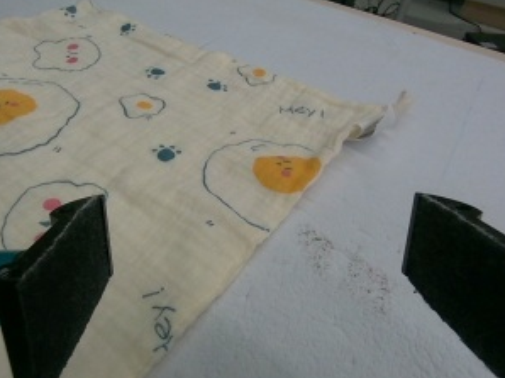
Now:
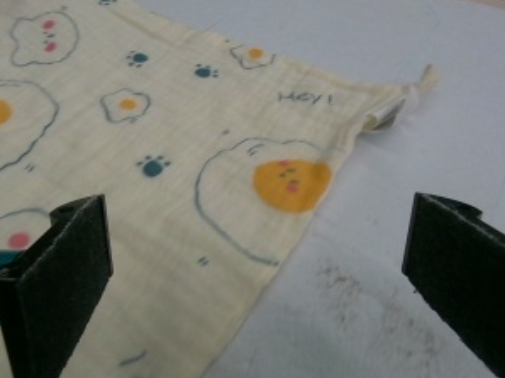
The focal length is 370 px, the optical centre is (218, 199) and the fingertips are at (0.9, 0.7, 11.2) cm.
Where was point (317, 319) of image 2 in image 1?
[299, 267]
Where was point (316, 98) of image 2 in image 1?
[311, 112]
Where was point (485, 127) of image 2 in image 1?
[438, 137]
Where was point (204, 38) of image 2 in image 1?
[214, 57]
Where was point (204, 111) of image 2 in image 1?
[214, 116]
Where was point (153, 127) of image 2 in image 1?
[167, 124]
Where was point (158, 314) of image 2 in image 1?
[173, 260]
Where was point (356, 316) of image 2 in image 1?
[329, 265]
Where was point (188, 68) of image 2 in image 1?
[201, 82]
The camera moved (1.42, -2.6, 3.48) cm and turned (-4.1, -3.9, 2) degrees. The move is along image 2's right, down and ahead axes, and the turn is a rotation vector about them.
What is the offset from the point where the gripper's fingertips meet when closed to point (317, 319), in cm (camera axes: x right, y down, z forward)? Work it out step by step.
In image 1: (299, 267)
Lens distortion: small
With the camera's turn undone = (299, 267) rotated by (4.1, 3.9, -2) degrees = (327, 238)
Disparity in y = 238 - 319 = -81 px
Pixels from centre = 238 - 199 = 39 px
Depth = (focal length × move down - pixels from centre × move ahead) / disparity = (370 × (-2.6) - 39 × 3.48) / (-81) = (-962 - 135.72) / (-81) = -1097.72 / (-81) = 13.6 cm
Right of the camera = (x - centre x) × depth / focal length = (317 - 218) × 13.6 / 370 = 3.6 cm
Down from the camera = (y - centre y) × depth / focal length = (319 - 199) × 13.6 / 370 = 4.4 cm
Offset = (right, down, depth) - fingertips = (3.6, 4.4, 13.6) - (0.9, 0.7, 11.2) = (2.7, 3.7, 2.4) cm
Between the fingers? no
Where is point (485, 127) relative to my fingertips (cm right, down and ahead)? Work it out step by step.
In image 1: (438, 137)
Lens distortion: small
With the camera's turn undone = (438, 137) rotated by (4.1, 3.9, -2) degrees = (475, 97)
Disparity in y = 97 - 127 = -30 px
Pixels from centre = 97 - 199 = -102 px
Depth = (focal length × move down - pixels from centre × move ahead) / disparity = (370 × (-2.6) - (-102) × 3.48) / (-30) = (-962 - (-354.96)) / (-30) = -607.04 / (-30) = 20.2 cm
Right of the camera ≈ 14.8 cm
Down from the camera ≈ -4.0 cm
Offset = (right, down, depth) - fingertips = (14.8, -4.0, 20.2) - (0.9, 0.7, 11.2) = (13.9, -4.7, 9.0) cm
Between the fingers? no
